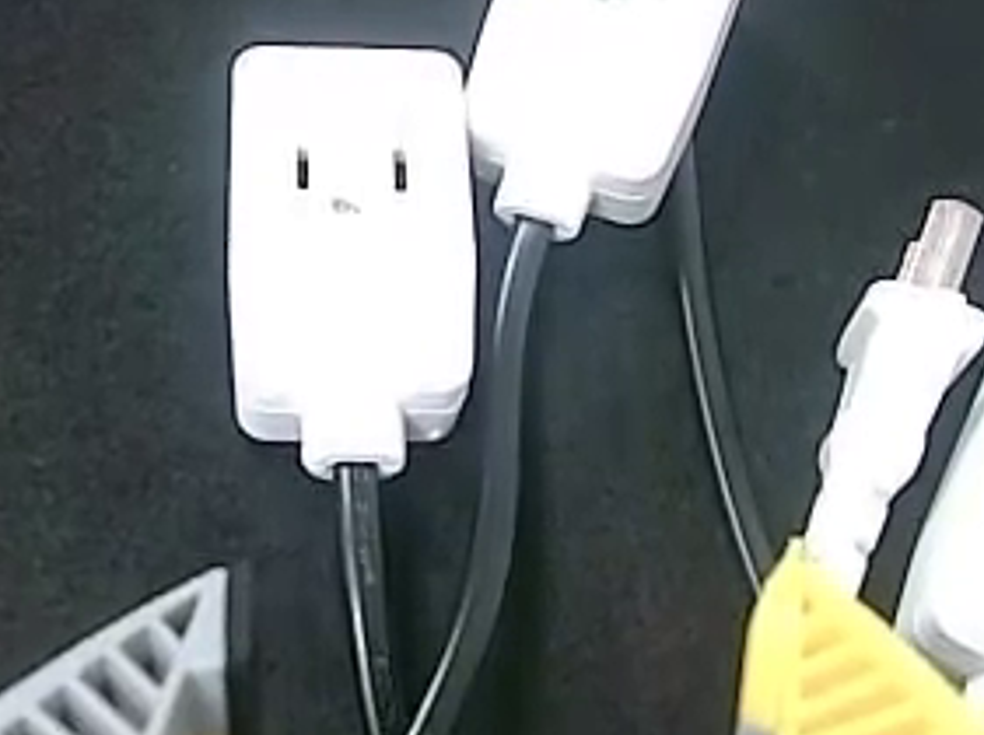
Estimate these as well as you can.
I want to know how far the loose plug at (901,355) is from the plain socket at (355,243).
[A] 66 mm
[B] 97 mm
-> A
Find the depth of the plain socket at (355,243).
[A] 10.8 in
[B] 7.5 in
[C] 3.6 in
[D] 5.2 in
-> B
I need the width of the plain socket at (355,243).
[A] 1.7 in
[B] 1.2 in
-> B
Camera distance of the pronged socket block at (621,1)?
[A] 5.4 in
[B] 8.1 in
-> B
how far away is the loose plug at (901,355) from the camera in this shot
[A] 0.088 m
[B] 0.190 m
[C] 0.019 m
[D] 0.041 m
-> B
